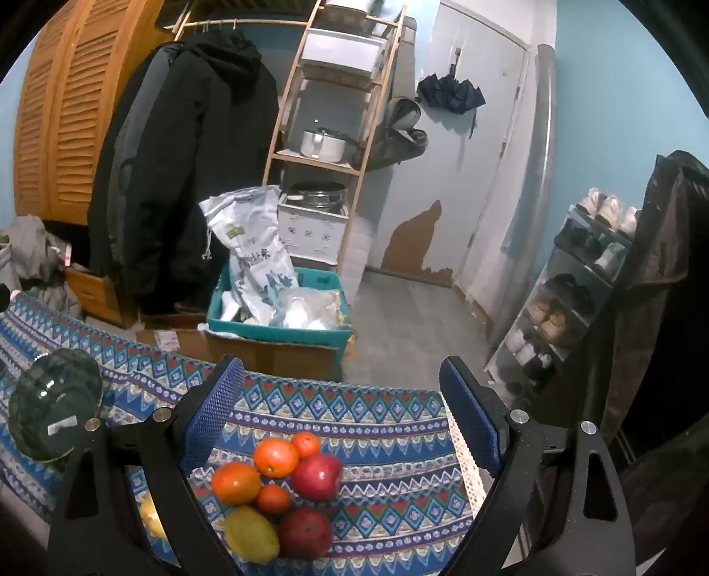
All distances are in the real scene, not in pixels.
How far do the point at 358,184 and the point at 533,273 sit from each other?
3.568ft

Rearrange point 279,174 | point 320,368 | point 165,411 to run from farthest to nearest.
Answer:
point 279,174, point 320,368, point 165,411

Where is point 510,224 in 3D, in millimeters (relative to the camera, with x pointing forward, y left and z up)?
(1495, -983, 398)

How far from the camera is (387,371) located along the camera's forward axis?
108.1 centimetres

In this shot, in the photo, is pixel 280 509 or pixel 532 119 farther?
pixel 532 119

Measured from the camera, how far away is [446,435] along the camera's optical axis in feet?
1.370

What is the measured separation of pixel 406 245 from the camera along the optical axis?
1766 mm

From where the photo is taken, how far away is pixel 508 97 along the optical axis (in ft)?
4.135

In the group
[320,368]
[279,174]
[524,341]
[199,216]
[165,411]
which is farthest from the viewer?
[524,341]

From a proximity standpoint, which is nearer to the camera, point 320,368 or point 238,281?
point 238,281

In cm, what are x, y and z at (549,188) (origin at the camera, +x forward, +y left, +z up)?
(112.9, -105.8, 53.2)

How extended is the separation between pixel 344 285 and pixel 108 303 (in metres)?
1.058

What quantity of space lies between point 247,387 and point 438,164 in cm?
158.0

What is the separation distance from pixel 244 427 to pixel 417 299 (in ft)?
4.707

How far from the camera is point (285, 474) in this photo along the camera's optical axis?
0.294m

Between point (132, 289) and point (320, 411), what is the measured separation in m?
0.591

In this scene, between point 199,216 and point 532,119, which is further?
point 532,119

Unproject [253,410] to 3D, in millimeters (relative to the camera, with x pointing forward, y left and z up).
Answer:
(390, 160, -198)

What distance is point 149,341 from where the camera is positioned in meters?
0.668

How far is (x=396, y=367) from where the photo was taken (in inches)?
43.86

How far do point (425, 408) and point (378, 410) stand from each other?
0.089 meters

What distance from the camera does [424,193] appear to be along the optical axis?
1.593 metres

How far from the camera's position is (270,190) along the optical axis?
0.653 m
